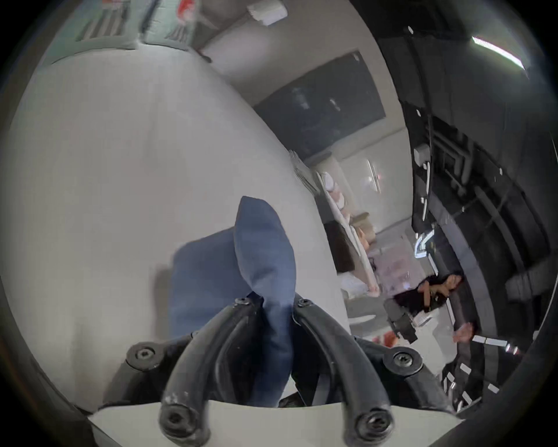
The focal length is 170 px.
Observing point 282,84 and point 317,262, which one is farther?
point 282,84

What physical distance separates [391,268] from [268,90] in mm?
7271

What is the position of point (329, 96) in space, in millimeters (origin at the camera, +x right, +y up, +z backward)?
(823, 2095, -2141)

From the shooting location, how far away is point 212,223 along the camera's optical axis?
0.292 metres

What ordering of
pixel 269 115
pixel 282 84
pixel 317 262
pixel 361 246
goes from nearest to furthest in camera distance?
pixel 317 262
pixel 282 84
pixel 269 115
pixel 361 246

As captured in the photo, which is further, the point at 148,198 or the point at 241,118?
the point at 241,118

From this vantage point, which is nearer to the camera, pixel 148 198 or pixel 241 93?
pixel 148 198

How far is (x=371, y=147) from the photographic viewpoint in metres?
2.872

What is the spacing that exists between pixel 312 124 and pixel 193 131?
276.6cm

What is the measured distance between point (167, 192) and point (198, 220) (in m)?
0.073

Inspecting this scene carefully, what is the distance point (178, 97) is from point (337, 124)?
9.640ft

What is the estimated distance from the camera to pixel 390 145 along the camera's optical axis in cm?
281.4

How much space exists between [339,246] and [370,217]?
11.279ft

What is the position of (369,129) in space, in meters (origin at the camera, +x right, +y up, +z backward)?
(1.744, 1.823, -2.574)

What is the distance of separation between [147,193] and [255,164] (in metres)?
0.440

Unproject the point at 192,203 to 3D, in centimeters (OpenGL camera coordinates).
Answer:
(-15.7, 3.6, -27.0)

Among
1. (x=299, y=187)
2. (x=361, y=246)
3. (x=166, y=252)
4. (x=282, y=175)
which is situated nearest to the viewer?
(x=166, y=252)

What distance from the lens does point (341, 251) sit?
6.114 ft

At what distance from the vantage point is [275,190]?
64.4cm

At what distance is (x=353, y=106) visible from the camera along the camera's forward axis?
2249 millimetres

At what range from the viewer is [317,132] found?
2.661 metres

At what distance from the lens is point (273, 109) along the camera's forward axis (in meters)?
2.290

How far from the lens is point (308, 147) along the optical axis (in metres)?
2.886
